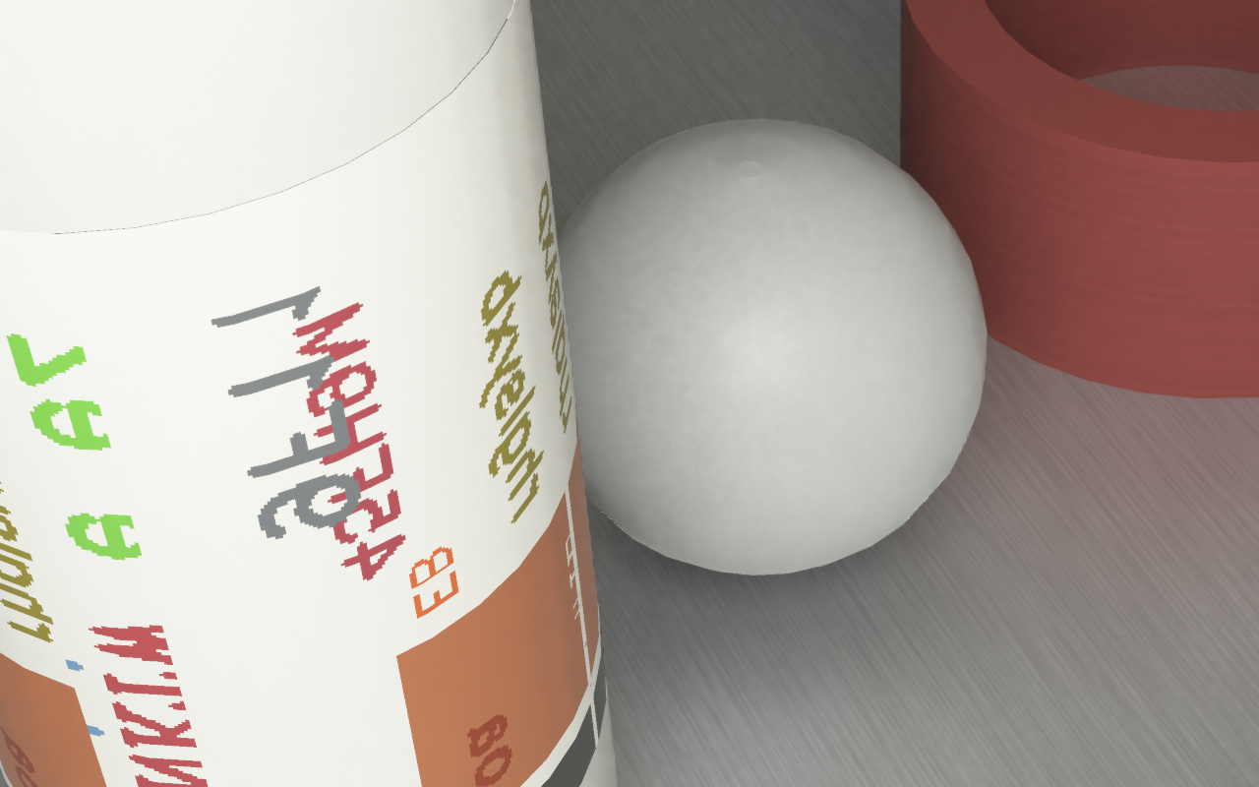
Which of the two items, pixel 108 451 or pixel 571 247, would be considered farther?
pixel 571 247

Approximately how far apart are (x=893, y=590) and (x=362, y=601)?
14.1 centimetres

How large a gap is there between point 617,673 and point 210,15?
0.609 feet

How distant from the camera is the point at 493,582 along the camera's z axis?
0.284m

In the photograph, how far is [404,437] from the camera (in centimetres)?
26.1

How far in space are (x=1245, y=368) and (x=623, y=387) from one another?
0.112 metres

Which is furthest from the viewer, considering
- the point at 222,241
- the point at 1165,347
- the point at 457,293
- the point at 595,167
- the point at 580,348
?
the point at 595,167

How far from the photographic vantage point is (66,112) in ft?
0.732

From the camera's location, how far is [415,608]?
0.277 metres

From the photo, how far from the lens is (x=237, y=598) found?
0.872 feet

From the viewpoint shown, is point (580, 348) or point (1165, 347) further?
point (1165, 347)

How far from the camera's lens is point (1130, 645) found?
38.5 centimetres

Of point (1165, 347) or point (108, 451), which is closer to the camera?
point (108, 451)

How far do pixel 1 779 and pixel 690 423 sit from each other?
0.374 ft

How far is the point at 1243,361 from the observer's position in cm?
41.5

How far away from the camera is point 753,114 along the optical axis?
0.482m

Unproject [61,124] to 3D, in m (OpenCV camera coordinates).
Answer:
(-0.048, -0.023, 0.224)

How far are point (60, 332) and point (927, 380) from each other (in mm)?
153

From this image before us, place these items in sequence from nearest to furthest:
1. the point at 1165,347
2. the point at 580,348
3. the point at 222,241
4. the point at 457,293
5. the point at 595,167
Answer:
the point at 222,241, the point at 457,293, the point at 580,348, the point at 1165,347, the point at 595,167

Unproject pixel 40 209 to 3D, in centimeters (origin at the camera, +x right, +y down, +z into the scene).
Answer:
(-5.1, -1.6, 23.0)

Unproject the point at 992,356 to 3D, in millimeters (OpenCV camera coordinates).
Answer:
(59, -6, 431)

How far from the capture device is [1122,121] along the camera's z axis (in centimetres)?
39.6

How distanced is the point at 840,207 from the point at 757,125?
22mm
